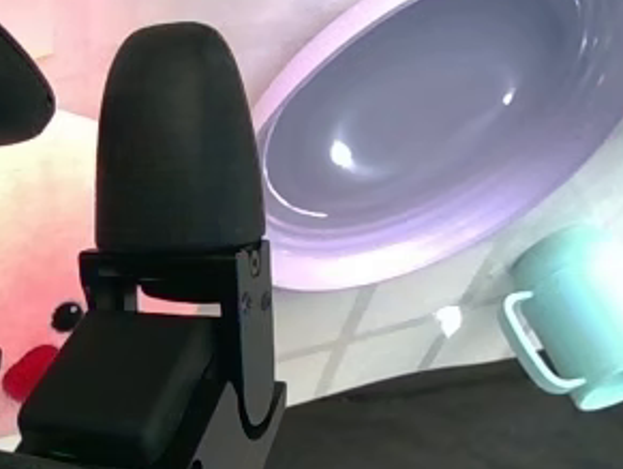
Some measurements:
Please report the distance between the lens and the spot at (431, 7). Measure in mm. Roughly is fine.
The range from the camera to the spot at (431, 7) is 332 millimeters.
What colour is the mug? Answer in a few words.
Light mint green
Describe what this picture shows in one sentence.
Black robot gripper fingers are seen over a light surface with a large purple oval dish, a mint-green mug lying on its side, and a pink patterned area with red and black fuzzy balls on the left.
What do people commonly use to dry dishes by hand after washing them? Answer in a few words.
A dish towel
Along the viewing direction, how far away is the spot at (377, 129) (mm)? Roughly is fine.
The z-distance from the camera to the spot at (377, 129) is 386 millimeters.
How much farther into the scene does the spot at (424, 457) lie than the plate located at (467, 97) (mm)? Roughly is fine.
Taking the plate located at (467, 97) as the reference, the spot at (424, 457) is farther away by 612 millimeters.
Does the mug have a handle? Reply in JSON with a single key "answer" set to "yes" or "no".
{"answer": "yes"}
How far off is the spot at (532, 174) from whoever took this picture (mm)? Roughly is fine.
In camera coordinates, the spot at (532, 174) has a depth of 438 millimeters.
